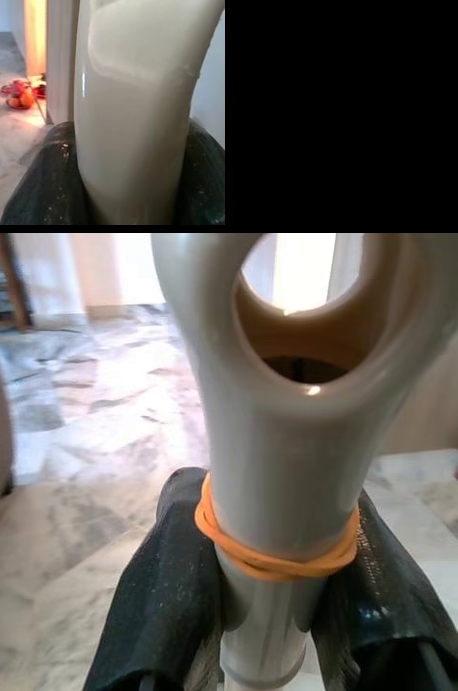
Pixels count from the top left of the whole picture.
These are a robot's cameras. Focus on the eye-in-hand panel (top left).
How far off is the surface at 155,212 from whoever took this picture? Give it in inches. 2.5
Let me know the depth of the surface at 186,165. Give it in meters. 0.062
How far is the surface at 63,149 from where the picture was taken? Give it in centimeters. 6.3
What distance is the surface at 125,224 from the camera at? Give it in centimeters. 6.2
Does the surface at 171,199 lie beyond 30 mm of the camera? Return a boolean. true
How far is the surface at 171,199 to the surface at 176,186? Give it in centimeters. 0.3
